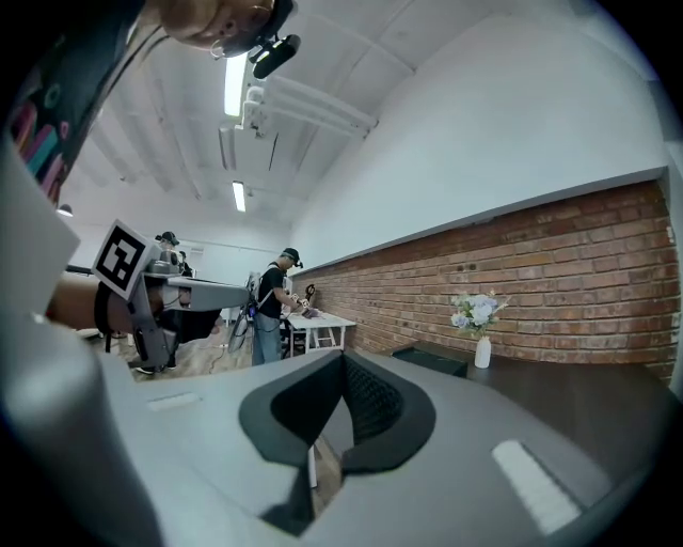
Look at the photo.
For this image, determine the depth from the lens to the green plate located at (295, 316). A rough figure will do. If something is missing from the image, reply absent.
absent

